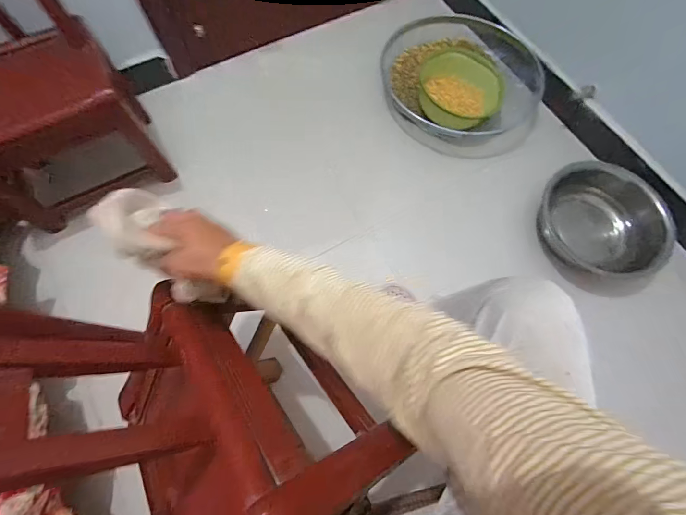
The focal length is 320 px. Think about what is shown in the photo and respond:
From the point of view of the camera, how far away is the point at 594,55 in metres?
0.870

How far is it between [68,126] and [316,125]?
2.432ft

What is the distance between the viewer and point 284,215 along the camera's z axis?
1.293 meters

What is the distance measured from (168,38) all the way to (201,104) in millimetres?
197

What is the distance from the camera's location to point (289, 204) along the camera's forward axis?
4.230ft

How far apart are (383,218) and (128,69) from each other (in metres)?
0.932

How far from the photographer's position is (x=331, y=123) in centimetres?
118.7

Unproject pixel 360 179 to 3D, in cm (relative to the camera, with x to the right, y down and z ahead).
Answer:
(6.6, -29.7, 122.3)

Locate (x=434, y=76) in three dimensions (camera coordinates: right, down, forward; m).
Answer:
(0.298, -0.591, 1.042)

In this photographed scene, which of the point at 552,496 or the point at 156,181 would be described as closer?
the point at 552,496

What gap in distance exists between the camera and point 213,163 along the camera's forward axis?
3.843 feet

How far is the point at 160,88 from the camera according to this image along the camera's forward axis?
40.97 inches

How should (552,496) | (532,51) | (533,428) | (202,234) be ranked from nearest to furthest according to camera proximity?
(552,496)
(533,428)
(202,234)
(532,51)

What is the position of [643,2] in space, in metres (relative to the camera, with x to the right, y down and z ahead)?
(0.682, -0.579, 0.724)

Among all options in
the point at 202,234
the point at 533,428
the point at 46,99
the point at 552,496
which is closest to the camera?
the point at 552,496

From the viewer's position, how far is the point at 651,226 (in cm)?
81.8

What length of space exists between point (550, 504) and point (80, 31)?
45.06 inches

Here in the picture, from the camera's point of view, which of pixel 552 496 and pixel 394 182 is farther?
pixel 394 182

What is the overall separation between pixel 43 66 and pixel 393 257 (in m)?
1.122

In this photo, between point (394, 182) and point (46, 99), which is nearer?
point (46, 99)

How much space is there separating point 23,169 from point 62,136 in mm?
129

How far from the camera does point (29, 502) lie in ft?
1.711

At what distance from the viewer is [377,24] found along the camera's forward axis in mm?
1033
